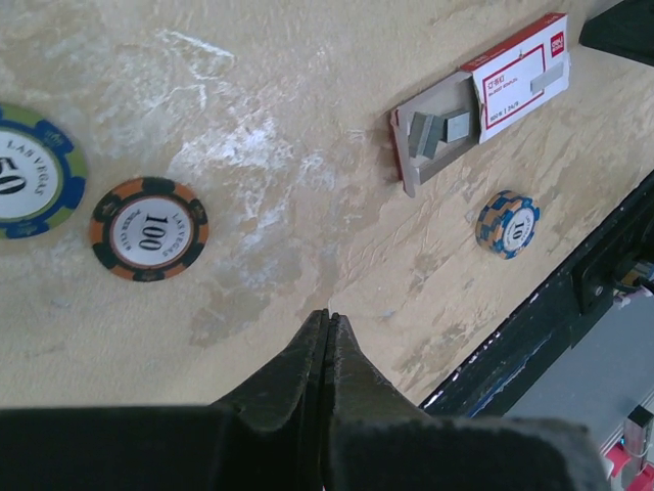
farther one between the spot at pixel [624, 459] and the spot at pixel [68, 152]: The spot at pixel [624, 459]
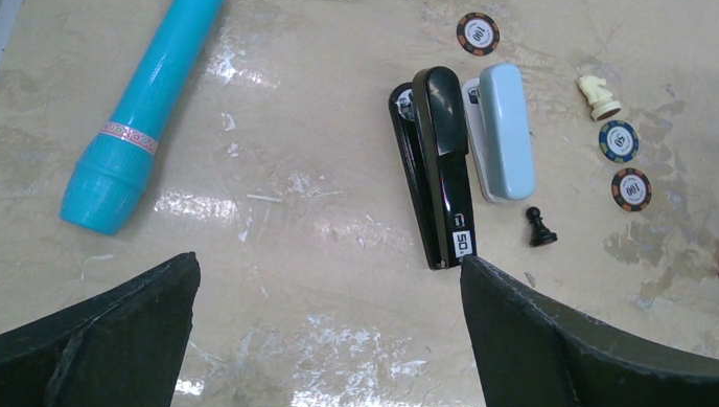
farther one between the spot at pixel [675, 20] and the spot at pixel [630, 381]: The spot at pixel [675, 20]
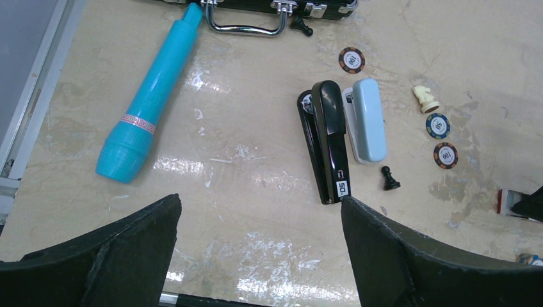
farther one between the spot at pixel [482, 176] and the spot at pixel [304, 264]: The spot at pixel [482, 176]
